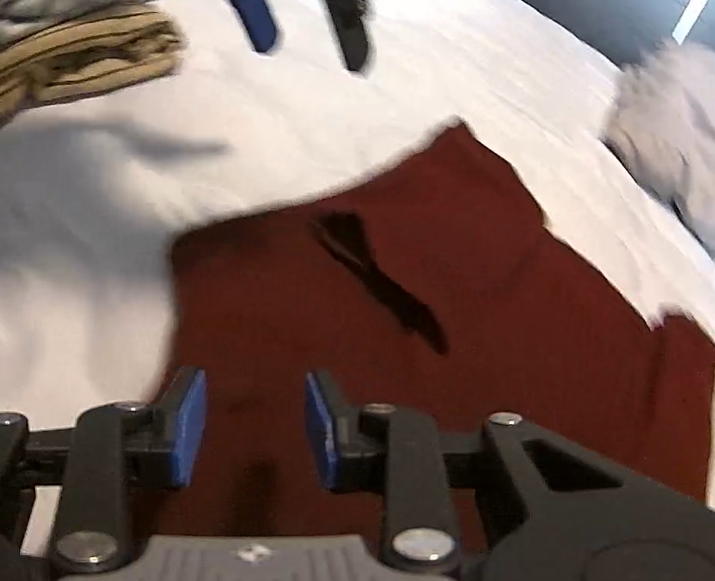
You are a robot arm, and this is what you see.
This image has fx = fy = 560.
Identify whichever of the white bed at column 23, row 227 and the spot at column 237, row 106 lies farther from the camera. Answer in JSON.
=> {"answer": "spot at column 237, row 106"}
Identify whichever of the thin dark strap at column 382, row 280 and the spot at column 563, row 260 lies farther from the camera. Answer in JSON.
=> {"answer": "spot at column 563, row 260"}
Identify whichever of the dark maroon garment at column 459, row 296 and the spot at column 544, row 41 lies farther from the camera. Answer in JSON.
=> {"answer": "spot at column 544, row 41"}
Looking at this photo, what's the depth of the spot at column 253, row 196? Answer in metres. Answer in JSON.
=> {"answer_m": 0.298}
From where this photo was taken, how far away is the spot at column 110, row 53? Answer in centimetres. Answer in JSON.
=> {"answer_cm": 30.2}
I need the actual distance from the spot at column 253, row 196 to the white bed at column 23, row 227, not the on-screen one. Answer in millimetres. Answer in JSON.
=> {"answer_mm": 122}
